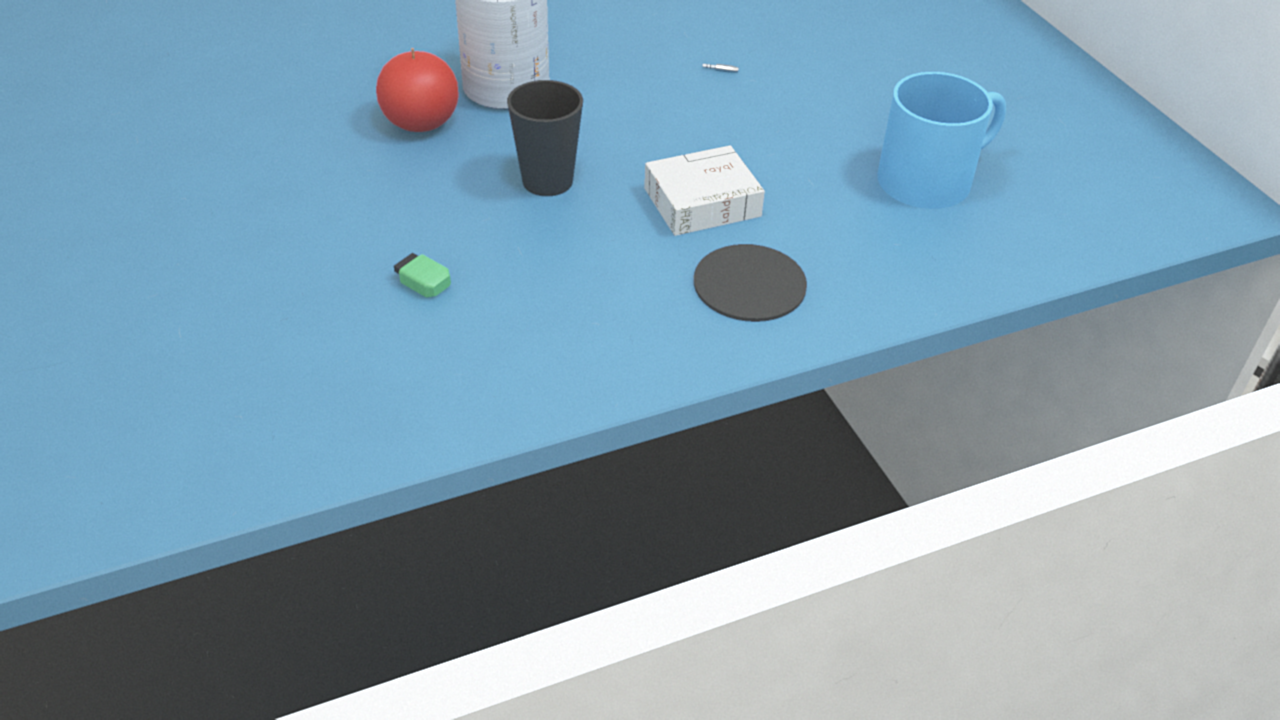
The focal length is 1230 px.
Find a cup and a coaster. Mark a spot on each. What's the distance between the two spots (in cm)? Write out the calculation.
Cup: at (546, 138), depth ≈ 104.1 cm
Coaster: at (750, 282), depth ≈ 101.1 cm
Gap in the image plane ≈ 21.0 cm
Depth gap = 104.1 − 101.1 = 3.0 cm
Total distance = √(gap in the image plane² + depth gap²) = √(21.0² + 3.0²) = 21.2 cm
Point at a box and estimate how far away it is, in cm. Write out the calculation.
Location: (703, 190)
Edge pixels: (653, 200), (754, 178)
Apparent size = √((754 − 653)² + (200 − 178)²) = 103 px
Real size ≈ 9.0 cm
Depth = focal length × real size / apparent size = 1230 × 9.0 / 103 = 107.5 cm
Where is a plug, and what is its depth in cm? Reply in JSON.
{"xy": [423, 275], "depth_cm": 98.8}
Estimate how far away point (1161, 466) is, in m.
0.467
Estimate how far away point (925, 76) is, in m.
1.093
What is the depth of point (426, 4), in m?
1.331
